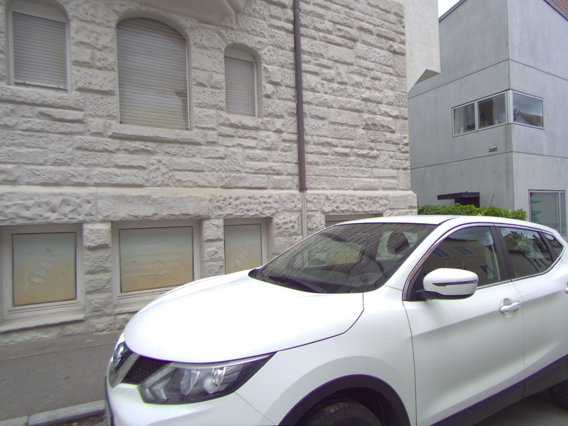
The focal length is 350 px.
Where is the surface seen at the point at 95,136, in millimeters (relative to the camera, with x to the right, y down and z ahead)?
(-2432, -947, 4613)

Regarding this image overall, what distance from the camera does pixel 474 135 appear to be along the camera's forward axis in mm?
12676

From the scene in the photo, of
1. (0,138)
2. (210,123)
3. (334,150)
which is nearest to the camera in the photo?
(0,138)

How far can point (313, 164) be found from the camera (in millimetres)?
6241

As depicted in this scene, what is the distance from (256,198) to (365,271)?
8.10 ft

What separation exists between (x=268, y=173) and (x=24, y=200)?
325 cm

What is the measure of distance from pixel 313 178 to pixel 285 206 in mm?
790

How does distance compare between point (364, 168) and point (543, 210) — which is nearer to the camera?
point (364, 168)

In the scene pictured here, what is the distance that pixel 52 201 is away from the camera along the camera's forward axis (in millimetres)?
4295

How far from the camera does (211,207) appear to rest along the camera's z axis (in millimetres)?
5254

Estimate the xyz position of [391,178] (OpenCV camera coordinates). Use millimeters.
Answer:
(2236, -698, 7153)

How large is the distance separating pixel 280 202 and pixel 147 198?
207cm

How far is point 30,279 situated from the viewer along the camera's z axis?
4.40 meters

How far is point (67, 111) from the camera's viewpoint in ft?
14.7

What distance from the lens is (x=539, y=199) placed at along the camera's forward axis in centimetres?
4152

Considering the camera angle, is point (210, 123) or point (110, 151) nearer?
point (110, 151)

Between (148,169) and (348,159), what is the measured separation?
3.57 m

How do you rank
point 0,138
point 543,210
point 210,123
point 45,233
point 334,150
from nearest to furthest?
point 0,138 → point 45,233 → point 210,123 → point 334,150 → point 543,210

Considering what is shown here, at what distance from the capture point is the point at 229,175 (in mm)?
5431

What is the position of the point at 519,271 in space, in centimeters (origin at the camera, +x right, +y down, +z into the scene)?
(216, 51, 313)

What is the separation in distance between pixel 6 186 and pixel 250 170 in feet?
10.1

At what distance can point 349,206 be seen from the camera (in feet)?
21.4

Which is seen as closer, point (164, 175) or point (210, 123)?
point (164, 175)
